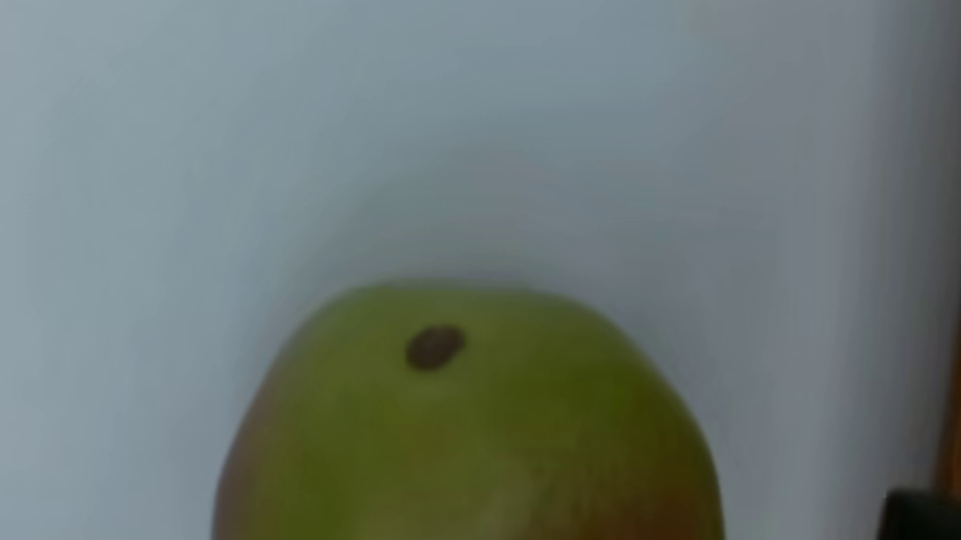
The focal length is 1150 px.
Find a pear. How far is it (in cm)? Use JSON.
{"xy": [469, 500], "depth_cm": 14.0}
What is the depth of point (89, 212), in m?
0.18
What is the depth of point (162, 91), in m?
0.18
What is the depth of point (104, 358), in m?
0.19
